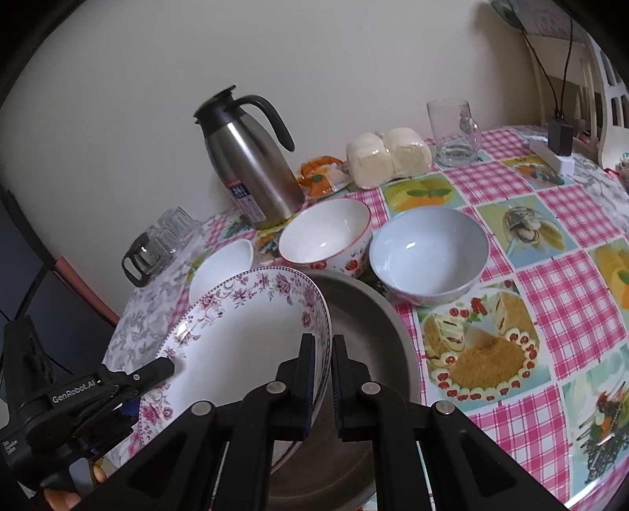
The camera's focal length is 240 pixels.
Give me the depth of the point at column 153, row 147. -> Approximately 0.503m.
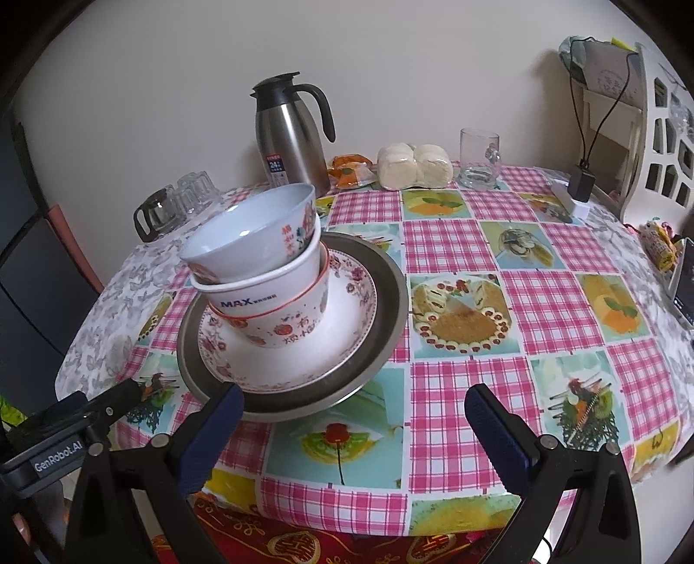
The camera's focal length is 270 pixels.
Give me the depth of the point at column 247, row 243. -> Approximately 0.143m.
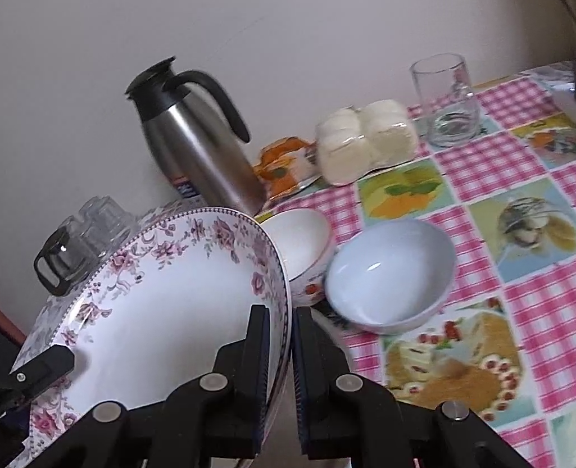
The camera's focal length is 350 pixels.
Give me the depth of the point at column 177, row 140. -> Approximately 0.457m.
